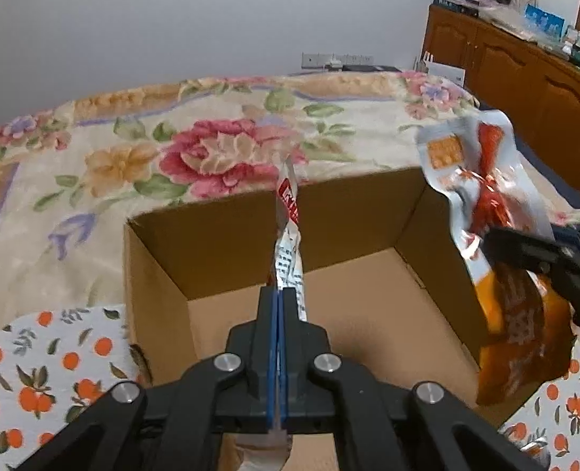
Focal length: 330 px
Which is farther from the spot the photo was taken from, the open cardboard box @ (156, 265) or the point at (156, 105)? The point at (156, 105).
Tell me the distance from the viewpoint to the red label @ (290, 200). Answer in inches. 6.2 in.
depth of the orange-print cloth @ (50, 371)
Answer in inches. 9.7 in.
What's the camera's distance to the floral blanket @ (199, 148)? Answer in inches. 22.6 in.
